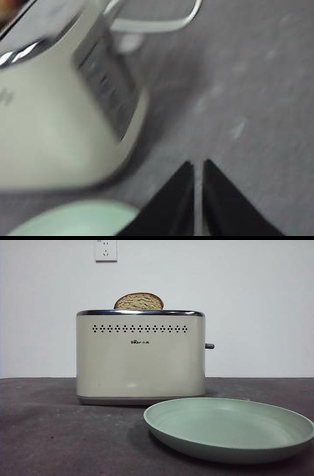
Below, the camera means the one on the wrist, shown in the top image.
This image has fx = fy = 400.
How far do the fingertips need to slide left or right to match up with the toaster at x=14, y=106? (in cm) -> 14.8 cm to the left
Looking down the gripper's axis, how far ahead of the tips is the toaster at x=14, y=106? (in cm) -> 18.9 cm
